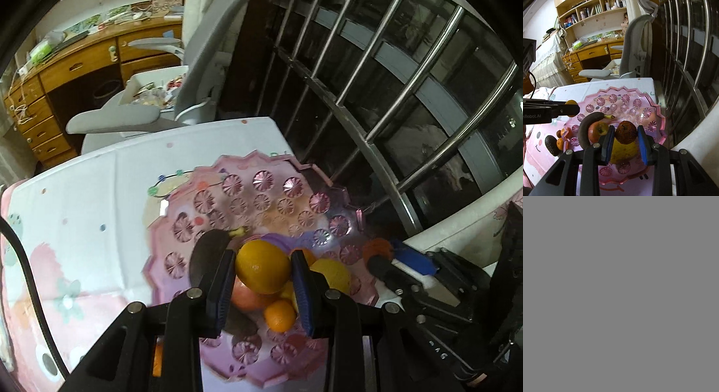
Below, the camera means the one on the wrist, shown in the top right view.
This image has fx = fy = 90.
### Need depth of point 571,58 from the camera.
Roughly 46.8 inches from the viewpoint.

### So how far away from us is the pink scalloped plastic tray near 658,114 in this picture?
Roughly 8.0 inches.

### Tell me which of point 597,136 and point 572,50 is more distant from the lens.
Looks like point 572,50.

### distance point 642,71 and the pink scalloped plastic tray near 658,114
I get 21.6 inches.

